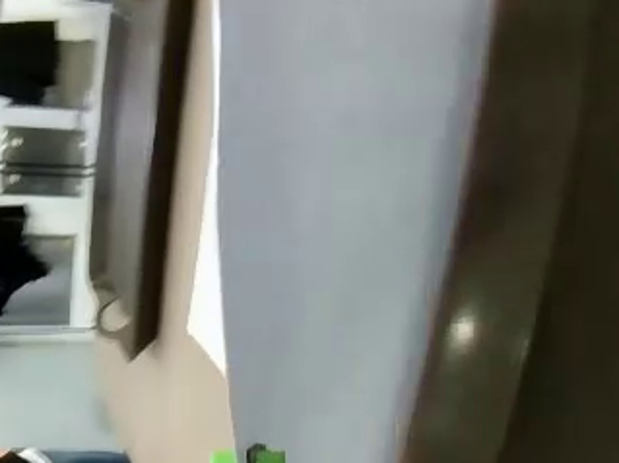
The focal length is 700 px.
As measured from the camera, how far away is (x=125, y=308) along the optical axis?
2.577 feet

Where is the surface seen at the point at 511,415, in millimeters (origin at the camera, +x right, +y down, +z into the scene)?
(76, 67, 247)

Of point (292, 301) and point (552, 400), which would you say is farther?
point (552, 400)

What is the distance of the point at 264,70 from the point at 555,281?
0.15 meters

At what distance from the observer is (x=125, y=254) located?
802mm

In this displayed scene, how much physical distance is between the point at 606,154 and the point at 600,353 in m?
0.06

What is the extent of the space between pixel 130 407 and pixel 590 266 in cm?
67.9

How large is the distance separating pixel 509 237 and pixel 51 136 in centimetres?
444.0

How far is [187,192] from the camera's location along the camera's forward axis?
61.0 centimetres

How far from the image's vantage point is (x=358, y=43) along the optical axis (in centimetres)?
15.0

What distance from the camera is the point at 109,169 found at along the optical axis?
2.898 feet

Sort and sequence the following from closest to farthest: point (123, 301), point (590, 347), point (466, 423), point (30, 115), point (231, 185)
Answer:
point (231, 185)
point (590, 347)
point (466, 423)
point (123, 301)
point (30, 115)

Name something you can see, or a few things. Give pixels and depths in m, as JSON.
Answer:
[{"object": "sheet", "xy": [338, 146], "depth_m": 0.152}]

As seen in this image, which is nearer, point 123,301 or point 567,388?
point 567,388

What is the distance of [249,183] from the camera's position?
13.5cm

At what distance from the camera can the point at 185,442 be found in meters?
0.60

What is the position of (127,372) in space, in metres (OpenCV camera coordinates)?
(-0.218, 0.170, 0.812)

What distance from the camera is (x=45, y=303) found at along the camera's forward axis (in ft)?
15.34
